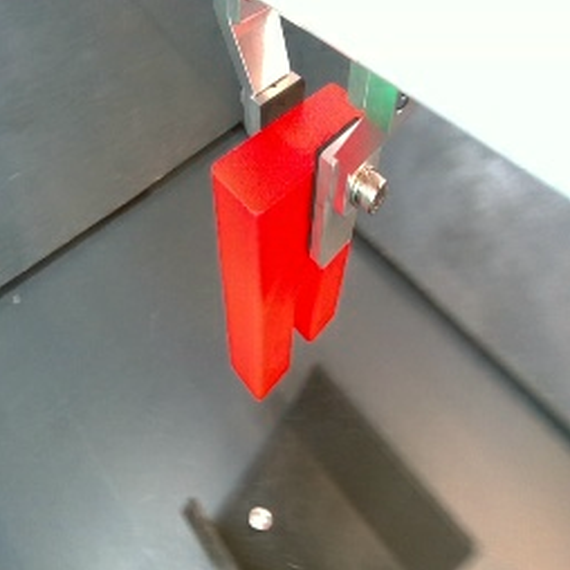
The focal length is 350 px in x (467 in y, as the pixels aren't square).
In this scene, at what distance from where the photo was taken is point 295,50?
13.92 inches

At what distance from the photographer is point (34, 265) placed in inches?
11.06

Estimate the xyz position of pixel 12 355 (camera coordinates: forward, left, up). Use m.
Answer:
(0.251, 0.200, -0.039)

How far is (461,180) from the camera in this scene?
294 millimetres

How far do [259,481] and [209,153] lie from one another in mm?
251

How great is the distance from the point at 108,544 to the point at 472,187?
326 mm

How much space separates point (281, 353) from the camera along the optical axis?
183 millimetres

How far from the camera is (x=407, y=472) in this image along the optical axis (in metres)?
0.21

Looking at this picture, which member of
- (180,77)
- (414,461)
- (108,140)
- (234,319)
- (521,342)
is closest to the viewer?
(234,319)

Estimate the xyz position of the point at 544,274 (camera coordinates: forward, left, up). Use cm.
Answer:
(27.0, -19.8, 0.6)

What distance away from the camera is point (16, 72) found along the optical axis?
26.3cm

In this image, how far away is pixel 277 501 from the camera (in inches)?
8.76

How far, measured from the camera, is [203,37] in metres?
0.35

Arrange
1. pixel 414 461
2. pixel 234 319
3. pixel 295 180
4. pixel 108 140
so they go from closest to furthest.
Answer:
pixel 295 180
pixel 234 319
pixel 414 461
pixel 108 140

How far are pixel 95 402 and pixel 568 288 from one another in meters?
0.35

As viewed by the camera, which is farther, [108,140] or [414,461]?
[108,140]

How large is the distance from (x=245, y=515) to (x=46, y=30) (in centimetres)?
31.1

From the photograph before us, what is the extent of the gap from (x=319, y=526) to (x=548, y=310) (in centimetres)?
21.1

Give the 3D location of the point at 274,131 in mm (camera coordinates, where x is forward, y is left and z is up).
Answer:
(135, 4, 44)

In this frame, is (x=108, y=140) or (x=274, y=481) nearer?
(x=274, y=481)

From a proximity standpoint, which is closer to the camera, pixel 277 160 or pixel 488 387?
pixel 277 160

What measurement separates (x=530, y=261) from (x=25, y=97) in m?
0.40

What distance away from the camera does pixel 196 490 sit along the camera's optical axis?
226mm
